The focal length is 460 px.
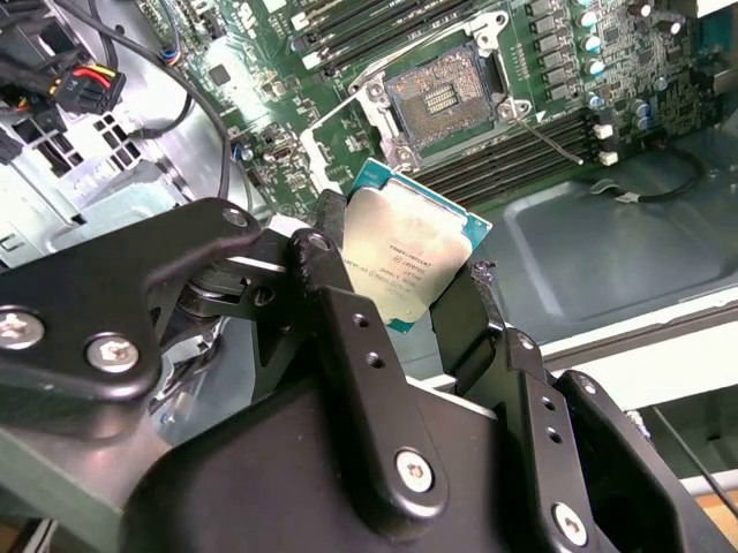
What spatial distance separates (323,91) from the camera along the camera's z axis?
291mm

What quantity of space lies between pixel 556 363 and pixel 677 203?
0.432 feet

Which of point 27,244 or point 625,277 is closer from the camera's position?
point 625,277

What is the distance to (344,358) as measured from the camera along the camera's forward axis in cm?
7.5

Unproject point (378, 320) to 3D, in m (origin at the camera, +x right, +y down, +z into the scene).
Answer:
(0.002, 0.009, 0.089)

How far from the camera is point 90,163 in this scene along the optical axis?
27.4 cm

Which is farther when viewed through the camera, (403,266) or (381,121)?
(381,121)

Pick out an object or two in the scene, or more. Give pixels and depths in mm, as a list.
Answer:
- cpu (405,260): 148 mm

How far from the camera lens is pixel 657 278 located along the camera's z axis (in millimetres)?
231

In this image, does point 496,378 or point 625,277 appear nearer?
point 496,378

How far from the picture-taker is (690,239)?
0.241m

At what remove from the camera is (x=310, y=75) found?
0.285 m

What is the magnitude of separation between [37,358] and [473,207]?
310mm

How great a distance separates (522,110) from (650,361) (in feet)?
0.564

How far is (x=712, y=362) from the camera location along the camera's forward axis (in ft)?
0.699

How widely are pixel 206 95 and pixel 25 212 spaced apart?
0.127 metres

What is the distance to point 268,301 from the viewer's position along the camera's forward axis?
0.108m

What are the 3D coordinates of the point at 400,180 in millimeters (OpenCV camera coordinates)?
(10, -28, 137)
